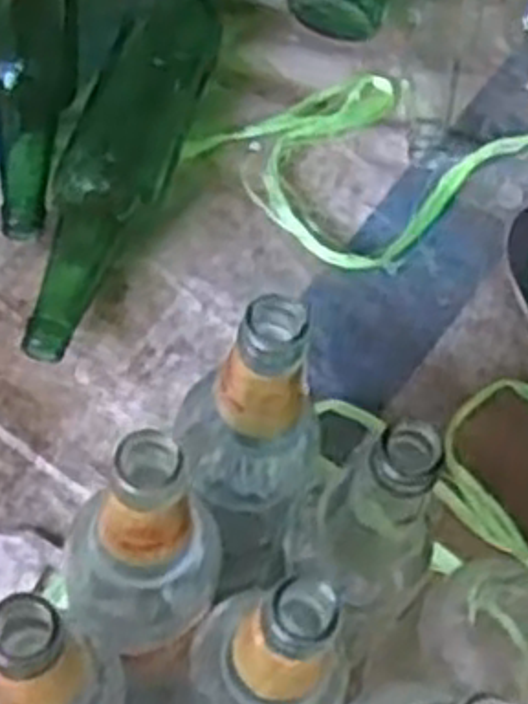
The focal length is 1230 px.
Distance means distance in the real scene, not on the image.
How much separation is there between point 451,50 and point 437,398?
273 millimetres

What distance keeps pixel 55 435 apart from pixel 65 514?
0.158 feet

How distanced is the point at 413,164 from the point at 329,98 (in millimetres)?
83

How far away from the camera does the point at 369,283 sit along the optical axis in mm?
787

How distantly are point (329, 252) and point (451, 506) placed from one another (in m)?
0.187

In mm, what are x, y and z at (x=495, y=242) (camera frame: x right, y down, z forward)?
(155, -73, 816)

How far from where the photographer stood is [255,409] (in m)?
0.502

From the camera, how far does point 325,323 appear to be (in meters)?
0.768

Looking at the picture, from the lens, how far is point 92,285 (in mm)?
750

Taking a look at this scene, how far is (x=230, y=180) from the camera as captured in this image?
80.6 centimetres

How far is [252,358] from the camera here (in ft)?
1.569

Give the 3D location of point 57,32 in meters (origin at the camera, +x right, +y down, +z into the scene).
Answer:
(-0.137, -0.212, 0.805)

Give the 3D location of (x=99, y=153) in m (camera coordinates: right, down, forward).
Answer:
(-0.100, -0.122, 0.744)

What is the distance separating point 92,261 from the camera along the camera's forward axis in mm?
755

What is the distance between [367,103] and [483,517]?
303 millimetres

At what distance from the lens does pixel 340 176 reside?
2.670 feet

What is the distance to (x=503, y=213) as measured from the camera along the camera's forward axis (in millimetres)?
824
